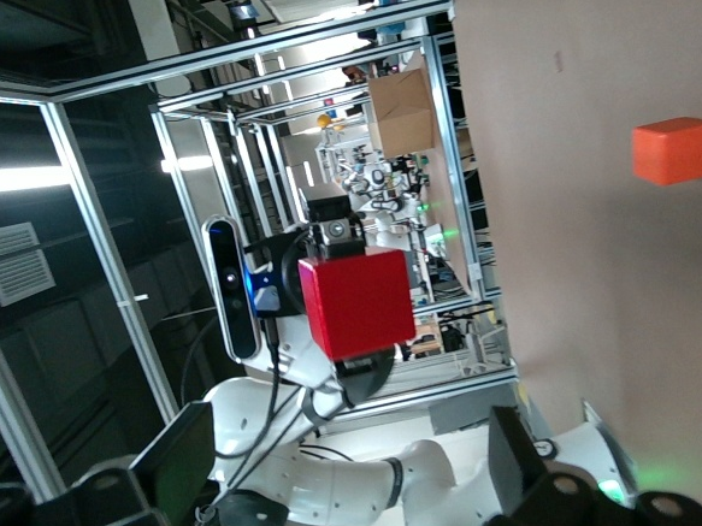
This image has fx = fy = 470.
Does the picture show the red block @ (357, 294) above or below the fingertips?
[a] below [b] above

[b]

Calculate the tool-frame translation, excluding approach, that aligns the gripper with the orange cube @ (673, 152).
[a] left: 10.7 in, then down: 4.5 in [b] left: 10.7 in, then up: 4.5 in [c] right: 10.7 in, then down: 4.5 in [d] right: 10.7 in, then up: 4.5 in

[d]

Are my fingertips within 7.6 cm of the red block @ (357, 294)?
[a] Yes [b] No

[b]

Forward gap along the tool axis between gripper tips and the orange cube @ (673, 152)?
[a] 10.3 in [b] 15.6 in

[a]

